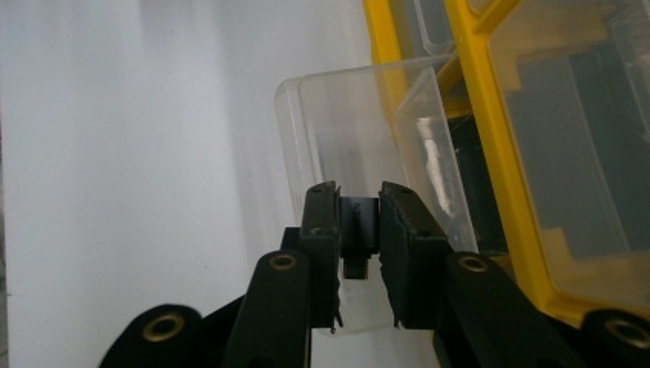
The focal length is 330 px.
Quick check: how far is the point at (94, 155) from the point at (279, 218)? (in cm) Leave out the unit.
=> 14.6
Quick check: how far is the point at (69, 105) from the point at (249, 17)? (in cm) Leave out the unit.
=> 15.4
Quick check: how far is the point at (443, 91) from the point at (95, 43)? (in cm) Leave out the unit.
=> 26.5
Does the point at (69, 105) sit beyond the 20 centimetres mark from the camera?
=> yep
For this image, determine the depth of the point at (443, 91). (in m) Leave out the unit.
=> 0.198
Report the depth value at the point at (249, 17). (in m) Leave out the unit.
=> 0.274
